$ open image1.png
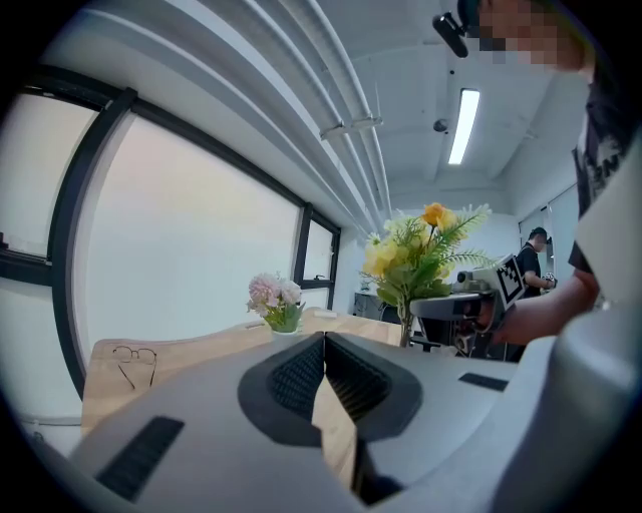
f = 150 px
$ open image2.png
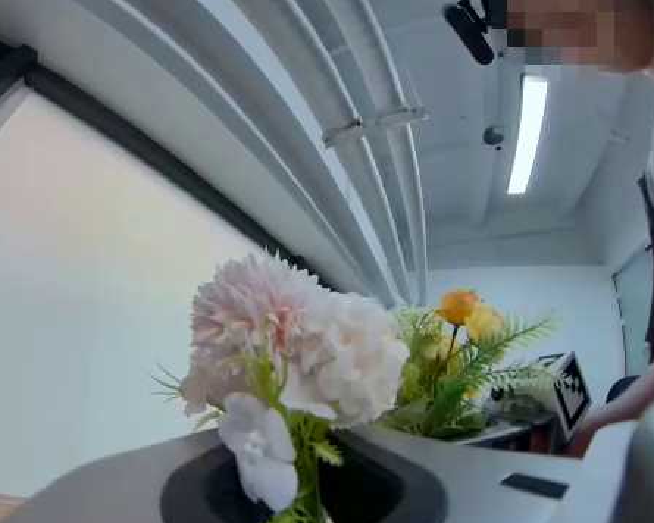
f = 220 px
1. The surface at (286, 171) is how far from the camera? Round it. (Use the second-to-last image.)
Approximately 105 centimeters.
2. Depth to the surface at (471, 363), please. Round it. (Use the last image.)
Approximately 16 centimeters.
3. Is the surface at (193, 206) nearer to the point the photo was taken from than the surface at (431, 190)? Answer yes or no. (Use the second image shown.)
Yes.
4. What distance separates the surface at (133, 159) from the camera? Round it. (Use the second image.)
Approximately 63 centimeters.
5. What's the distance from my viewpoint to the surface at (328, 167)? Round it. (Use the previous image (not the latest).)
Approximately 128 centimeters.
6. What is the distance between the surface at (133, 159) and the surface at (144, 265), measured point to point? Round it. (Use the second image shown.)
Approximately 42 centimeters.
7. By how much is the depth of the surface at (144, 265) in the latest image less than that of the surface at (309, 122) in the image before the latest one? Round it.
16 centimeters.
